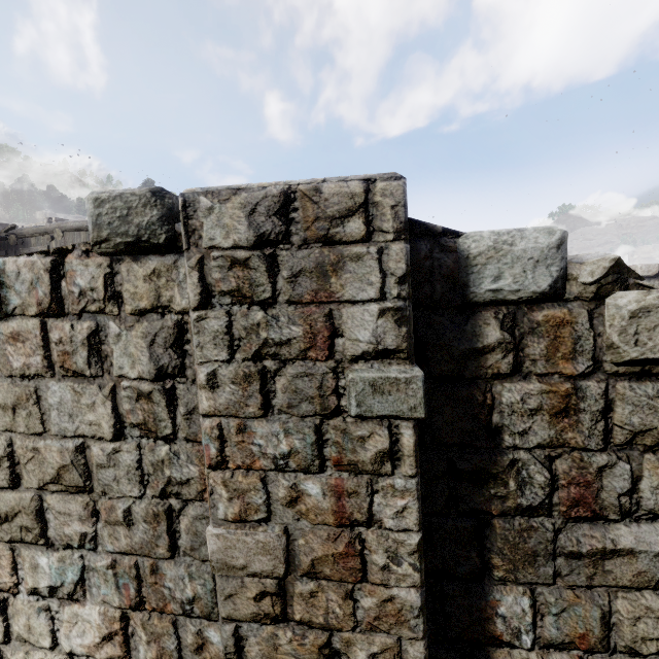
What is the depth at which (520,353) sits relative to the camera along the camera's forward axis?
212 centimetres

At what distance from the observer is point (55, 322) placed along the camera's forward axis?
8.29 ft

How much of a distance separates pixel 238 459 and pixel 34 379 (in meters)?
1.91

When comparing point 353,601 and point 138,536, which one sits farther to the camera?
point 138,536

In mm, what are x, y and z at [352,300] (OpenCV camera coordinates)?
(129, -163, 1829)

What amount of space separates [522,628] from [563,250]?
2559mm

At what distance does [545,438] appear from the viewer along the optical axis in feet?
7.05

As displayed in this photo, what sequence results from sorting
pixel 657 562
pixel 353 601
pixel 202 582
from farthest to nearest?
pixel 202 582, pixel 657 562, pixel 353 601

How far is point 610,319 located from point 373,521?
189cm

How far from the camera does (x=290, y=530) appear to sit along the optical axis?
78.4 inches

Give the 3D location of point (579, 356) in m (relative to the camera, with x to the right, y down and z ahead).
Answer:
(1.58, 0.17, 2.08)

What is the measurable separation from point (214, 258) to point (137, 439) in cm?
161

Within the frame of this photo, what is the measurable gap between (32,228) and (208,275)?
54.3 ft

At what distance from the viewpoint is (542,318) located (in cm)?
209

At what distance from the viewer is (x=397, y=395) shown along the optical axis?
5.97 feet

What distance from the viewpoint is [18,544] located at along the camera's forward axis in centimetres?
275

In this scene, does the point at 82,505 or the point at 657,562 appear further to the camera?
the point at 82,505

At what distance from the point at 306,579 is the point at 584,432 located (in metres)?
1.98

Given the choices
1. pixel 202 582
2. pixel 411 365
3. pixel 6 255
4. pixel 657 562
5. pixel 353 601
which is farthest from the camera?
pixel 6 255

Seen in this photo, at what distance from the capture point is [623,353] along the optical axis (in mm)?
2018

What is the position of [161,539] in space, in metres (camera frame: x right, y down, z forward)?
(-1.31, 1.63, 2.57)

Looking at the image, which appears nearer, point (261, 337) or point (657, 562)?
point (261, 337)

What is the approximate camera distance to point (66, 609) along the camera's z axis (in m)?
2.74
